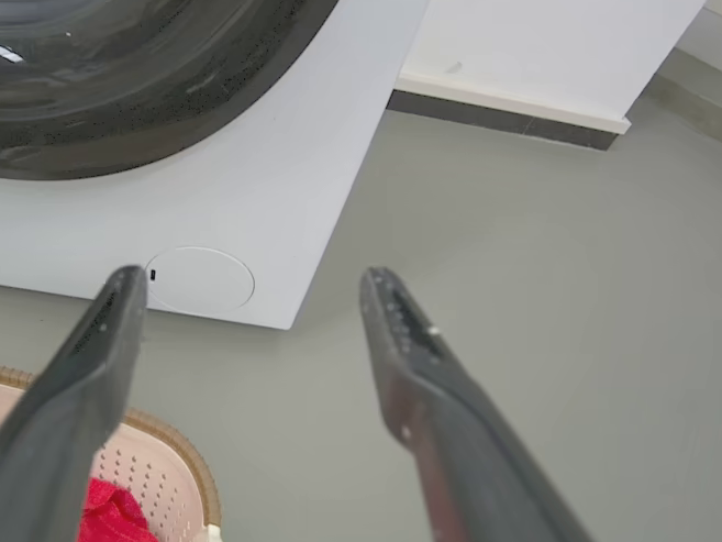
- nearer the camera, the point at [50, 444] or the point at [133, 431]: point at [50, 444]
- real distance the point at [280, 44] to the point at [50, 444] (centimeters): 29.5
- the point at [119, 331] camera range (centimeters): 8.6
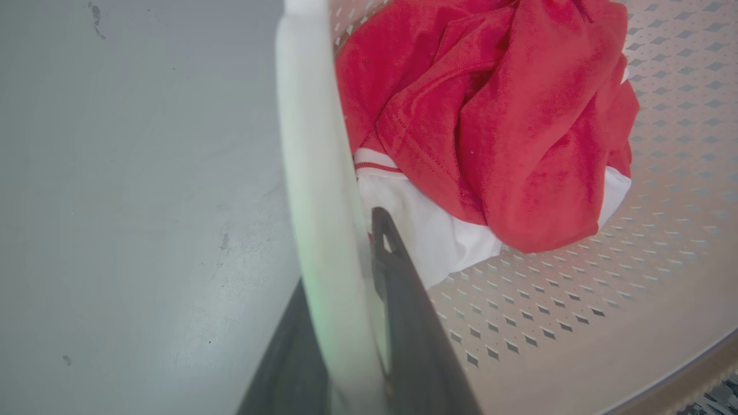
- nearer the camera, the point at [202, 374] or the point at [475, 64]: point at [475, 64]
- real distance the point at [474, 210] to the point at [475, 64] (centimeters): 8.3
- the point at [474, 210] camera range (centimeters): 16.2
